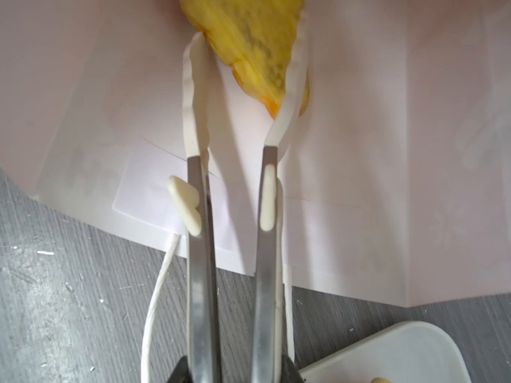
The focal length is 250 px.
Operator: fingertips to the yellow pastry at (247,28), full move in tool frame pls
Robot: 0.4 in to the right, 4.6 in up and 4.5 in forward
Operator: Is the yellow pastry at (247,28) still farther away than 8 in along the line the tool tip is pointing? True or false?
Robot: False
